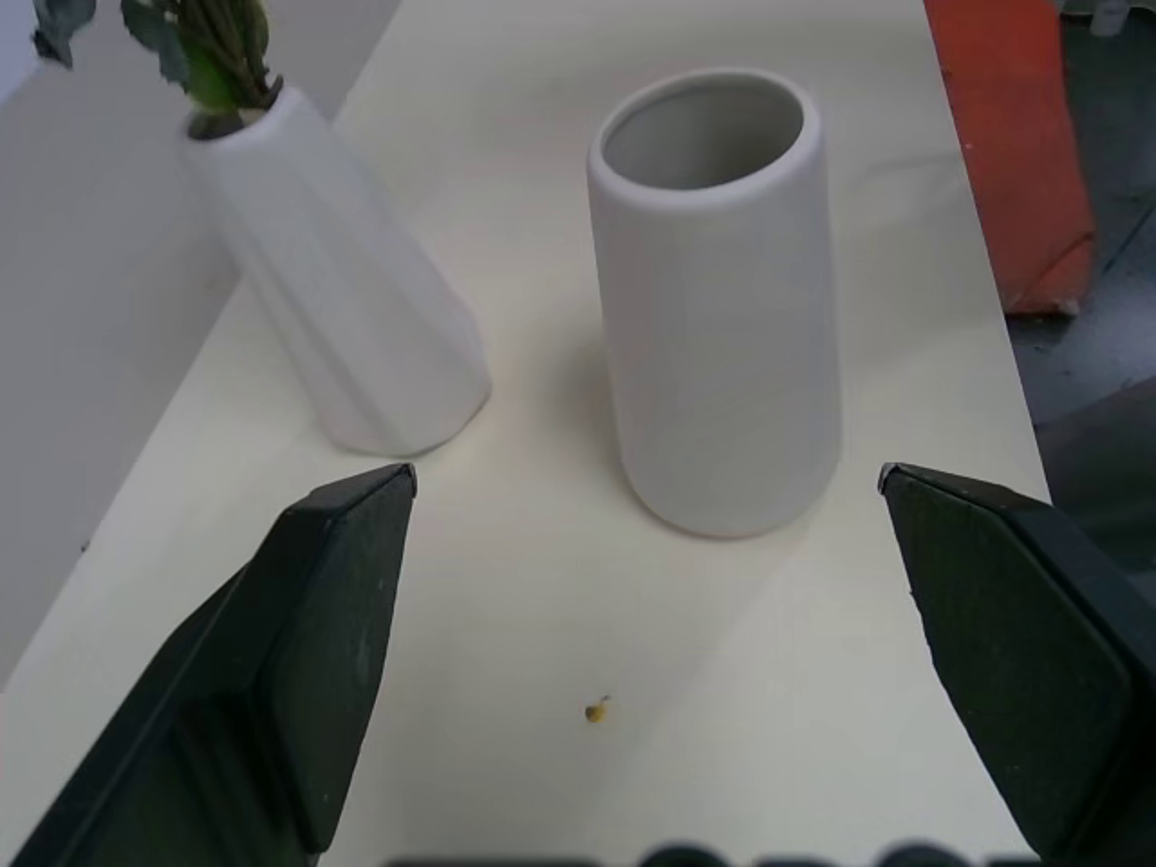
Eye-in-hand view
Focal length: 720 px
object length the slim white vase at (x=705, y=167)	144 mm
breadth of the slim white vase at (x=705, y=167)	61 mm
